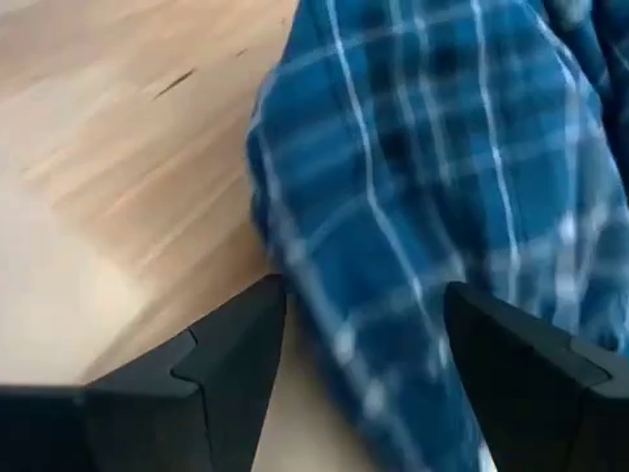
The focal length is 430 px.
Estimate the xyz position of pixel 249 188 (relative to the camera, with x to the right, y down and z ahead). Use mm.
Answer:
(-20, -15, 134)

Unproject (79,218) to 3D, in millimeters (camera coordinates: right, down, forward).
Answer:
(-56, -4, 101)

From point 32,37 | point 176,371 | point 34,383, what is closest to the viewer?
point 176,371

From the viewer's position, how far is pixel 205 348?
0.068 metres

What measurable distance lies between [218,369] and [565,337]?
0.059m

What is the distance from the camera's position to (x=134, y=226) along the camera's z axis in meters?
0.108

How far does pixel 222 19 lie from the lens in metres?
0.153

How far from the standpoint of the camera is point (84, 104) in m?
0.111

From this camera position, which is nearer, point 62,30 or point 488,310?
point 488,310

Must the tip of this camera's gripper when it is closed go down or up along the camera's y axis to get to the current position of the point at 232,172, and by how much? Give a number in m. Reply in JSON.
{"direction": "up", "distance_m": 0.039}

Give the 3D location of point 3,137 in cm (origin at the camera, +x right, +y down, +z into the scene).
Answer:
(-7.1, -2.3, 9.7)

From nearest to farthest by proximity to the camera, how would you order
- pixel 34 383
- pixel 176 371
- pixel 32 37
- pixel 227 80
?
pixel 176 371 → pixel 34 383 → pixel 32 37 → pixel 227 80

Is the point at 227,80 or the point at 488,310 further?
the point at 227,80

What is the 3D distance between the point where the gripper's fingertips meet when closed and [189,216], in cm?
5.4

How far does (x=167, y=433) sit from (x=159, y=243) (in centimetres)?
6.9

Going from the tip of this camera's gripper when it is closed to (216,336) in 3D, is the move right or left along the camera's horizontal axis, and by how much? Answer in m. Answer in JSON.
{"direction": "left", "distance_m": 0.029}

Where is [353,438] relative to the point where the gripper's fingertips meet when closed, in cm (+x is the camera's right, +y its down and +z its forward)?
(-0.1, 4.1, 1.5)

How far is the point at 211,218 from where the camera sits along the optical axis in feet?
0.400

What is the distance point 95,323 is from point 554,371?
0.092m

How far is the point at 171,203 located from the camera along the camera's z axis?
0.116 meters

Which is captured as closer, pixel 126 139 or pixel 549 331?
pixel 549 331

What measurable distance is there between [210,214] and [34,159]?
0.144 feet

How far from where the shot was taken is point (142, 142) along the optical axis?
11.7 cm

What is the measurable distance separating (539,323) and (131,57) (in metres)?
0.127

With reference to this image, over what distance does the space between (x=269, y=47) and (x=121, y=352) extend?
0.121 metres

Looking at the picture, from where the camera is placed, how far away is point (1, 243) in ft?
0.296

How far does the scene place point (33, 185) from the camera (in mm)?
98
